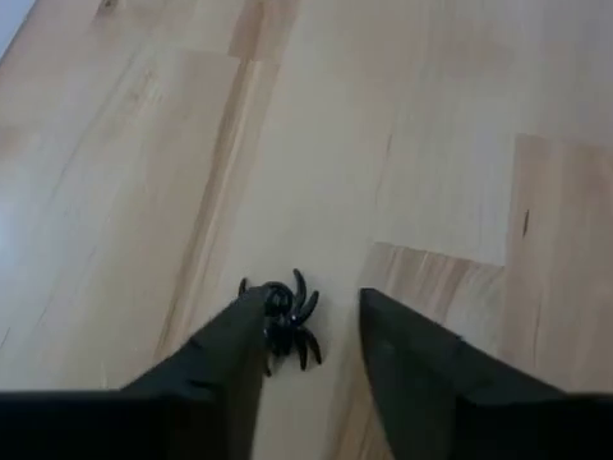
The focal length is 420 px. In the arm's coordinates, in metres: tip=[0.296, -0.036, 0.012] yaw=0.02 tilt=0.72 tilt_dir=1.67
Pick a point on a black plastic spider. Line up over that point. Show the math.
Black plastic spider: pixel (287, 307)
Where the gripper would land: (313, 318)
Error right in the picture: about -0.008 m
Error up in the picture: about 0.003 m
Picture right, in the arm's axes = (cos(yaw), sin(yaw)) = (cos(0.02), sin(0.02)) = (1.000, 0.020)
Picture up, in the arm's axes = (-sin(yaw), cos(yaw)) = (-0.020, 1.000)
Move = error right * picture right + error up * picture up = -0.008 * (1.000, 0.020) + 0.003 * (-0.020, 1.000) = (-0.008, 0.003) m
New position = tip + move = (0.296, -0.036) + (-0.008, 0.003) = (0.288, -0.033) m
Distance to move = sqrt((-0.008)^2 + 0.003^2) = 0.009 m
Lined up to begin with (within 0.02 m)? 0.009 < 0.02, so yes
